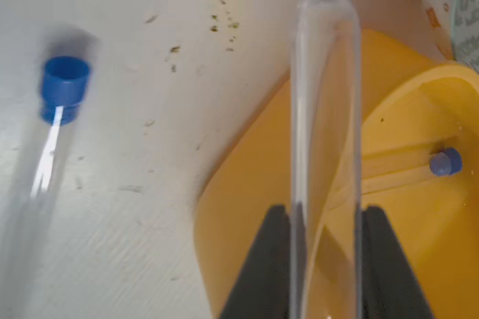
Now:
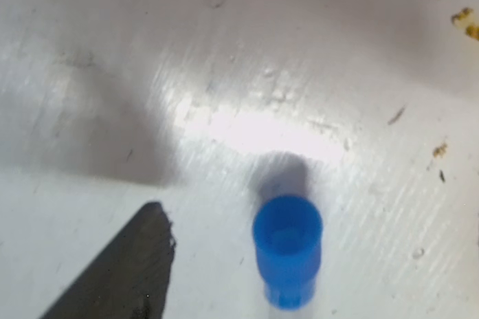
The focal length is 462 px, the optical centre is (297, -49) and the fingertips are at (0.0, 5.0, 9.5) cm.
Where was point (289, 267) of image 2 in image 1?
[63, 89]
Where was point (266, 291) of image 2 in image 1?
[42, 109]
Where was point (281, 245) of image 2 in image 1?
[62, 71]
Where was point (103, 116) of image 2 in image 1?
out of view
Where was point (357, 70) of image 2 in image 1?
out of view
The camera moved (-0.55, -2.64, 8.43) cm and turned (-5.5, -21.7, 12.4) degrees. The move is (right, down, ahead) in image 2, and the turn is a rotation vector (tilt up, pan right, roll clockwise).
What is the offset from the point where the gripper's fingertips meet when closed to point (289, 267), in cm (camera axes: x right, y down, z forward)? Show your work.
Match in image 1: (63, 89)
Lens distortion: small
Without the rotation = (63, 89) rotated by (5.5, 21.7, -12.4) degrees = (283, 55)
Disparity in y = 55 - 267 = -212 px
Pixels from centre = 55 - (-49) = 104 px
Depth = (focal length · move down - pixels from centre · move ahead) / disparity = (462 · (-2.64) - 104 · 8.43) / (-212) = (-1219.68 - 876.72) / (-212) = -2096.4 / (-212) = 9.9 cm
Right of the camera ≈ -0.2 cm
Down from the camera ≈ 6.3 cm
From the fingertips = (right, down, depth) - fingertips = (-0.2, 6.3, 9.9) - (0.0, 5.0, 9.5) = (-0.2, 1.3, 0.4) cm
If I closed now, would that point be between the fingertips? maybe
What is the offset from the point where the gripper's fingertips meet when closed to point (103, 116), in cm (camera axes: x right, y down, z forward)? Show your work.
Match in image 1: out of view, so can't triangulate
Estimated depth ≈ 9.8 cm
Right of the camera ≈ -4.1 cm
Down from the camera ≈ 3.3 cm
From the fingertips = (right, down, depth) - fingertips = (-4.1, 3.3, 9.8) - (0.0, 5.0, 9.5) = (-4.1, -1.7, 0.3) cm
If I closed now, would that point be between the fingertips? maybe
